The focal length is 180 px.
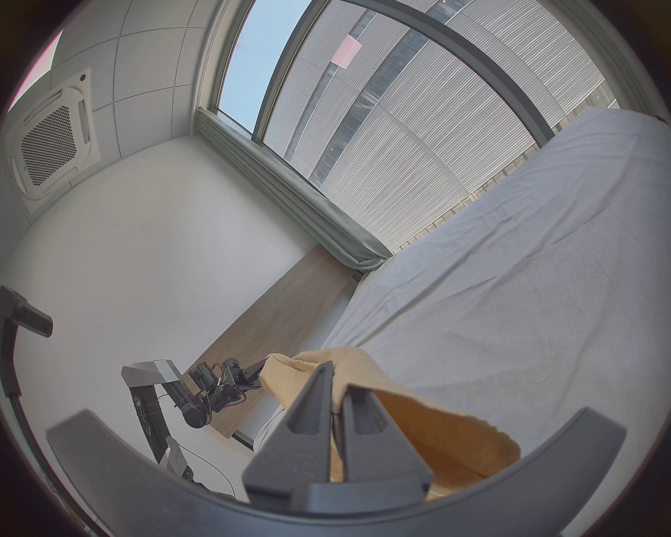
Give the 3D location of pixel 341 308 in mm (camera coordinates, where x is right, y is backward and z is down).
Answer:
(50, -1342, 304)

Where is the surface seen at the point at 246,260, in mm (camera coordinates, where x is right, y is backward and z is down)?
(-632, -1212, -56)

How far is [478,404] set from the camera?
0.21 metres

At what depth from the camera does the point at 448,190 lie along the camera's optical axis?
1004mm

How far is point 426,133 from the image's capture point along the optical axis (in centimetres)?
86.8

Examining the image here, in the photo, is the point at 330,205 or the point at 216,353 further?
the point at 330,205

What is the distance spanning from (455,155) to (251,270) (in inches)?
60.16

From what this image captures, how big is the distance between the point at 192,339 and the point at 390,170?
5.298ft

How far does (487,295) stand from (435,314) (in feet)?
0.56

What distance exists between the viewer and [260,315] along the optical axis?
1041 mm

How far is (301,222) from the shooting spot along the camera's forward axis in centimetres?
147.5

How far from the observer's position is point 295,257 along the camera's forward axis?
140.3 cm

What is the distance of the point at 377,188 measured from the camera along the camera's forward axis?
3.981 ft

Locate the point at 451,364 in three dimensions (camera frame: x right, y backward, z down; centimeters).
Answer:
(25.7, -32.8, 21.3)

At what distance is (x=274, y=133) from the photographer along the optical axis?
1.33 metres

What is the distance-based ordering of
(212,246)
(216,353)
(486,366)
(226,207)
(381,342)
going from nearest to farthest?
1. (486,366)
2. (381,342)
3. (216,353)
4. (212,246)
5. (226,207)

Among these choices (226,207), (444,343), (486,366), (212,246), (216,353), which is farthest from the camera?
(226,207)

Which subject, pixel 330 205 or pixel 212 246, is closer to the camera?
pixel 212 246

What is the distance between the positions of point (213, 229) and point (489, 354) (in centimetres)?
160.9

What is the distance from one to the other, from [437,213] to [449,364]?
1.09 m

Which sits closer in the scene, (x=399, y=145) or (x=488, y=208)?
(x=488, y=208)

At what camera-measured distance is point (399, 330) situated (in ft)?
1.93

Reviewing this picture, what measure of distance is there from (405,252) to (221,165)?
1925mm
